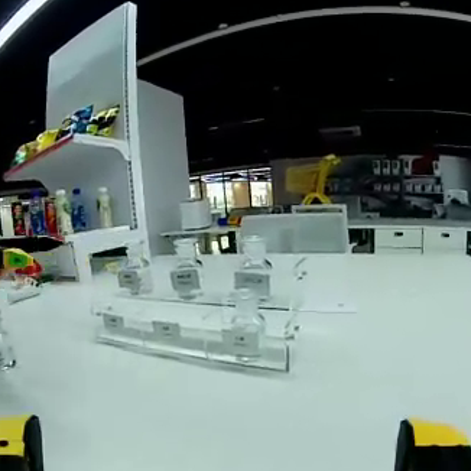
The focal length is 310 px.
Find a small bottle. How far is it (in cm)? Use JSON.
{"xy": [135, 276], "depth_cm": 50.5}
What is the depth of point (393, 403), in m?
0.262
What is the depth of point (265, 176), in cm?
525.0
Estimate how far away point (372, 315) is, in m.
0.495
